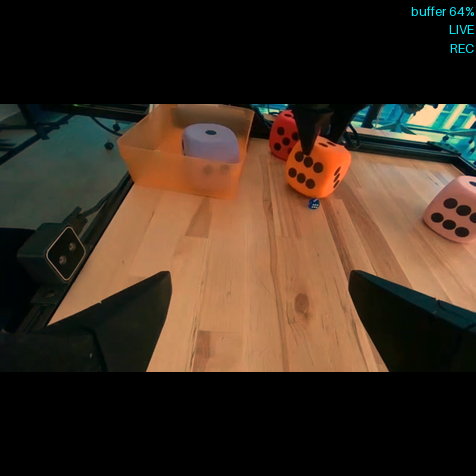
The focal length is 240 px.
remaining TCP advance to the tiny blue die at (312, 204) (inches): 11.7
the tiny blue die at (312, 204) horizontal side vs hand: right
